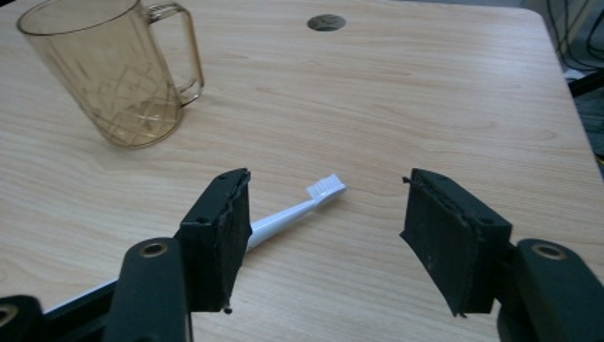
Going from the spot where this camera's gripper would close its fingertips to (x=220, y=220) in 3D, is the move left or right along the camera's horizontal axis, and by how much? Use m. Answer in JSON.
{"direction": "left", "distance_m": 0.028}

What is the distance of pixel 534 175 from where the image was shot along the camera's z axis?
0.21 meters

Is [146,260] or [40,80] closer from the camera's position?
[146,260]

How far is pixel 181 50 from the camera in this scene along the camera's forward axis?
0.37m

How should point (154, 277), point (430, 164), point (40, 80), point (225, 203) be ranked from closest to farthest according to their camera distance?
1. point (154, 277)
2. point (225, 203)
3. point (430, 164)
4. point (40, 80)

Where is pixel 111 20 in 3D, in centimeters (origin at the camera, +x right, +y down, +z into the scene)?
(-12.0, -9.5, 19.4)

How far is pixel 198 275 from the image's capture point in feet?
0.24

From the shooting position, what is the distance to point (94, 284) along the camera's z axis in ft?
0.61

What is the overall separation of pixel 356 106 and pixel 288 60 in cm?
10.7

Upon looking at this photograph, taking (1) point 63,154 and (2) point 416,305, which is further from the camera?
(1) point 63,154

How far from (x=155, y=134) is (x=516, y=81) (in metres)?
0.33

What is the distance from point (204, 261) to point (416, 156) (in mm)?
198

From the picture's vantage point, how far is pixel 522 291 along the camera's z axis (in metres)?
0.06

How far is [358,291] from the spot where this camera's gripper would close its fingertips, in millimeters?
87

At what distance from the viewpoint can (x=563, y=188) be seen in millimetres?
206

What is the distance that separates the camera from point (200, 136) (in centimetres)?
26.5

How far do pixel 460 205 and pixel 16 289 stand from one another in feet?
0.81

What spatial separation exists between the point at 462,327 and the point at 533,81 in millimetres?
244

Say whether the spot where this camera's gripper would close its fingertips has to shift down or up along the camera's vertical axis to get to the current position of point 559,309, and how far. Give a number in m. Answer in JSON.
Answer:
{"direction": "down", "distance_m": 0.016}

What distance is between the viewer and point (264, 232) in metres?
0.19

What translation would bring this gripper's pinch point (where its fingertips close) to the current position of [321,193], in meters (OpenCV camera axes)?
(0.004, 0.008, 0.092)

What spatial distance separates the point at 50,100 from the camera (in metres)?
0.32

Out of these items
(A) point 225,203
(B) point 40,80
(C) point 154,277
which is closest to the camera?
(C) point 154,277

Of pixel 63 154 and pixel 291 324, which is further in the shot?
pixel 63 154

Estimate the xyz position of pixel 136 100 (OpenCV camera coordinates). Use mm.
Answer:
(-126, -53, 234)

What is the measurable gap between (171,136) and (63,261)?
121 mm

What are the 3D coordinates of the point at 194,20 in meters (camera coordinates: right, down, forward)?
(-0.148, -0.207, 0.425)
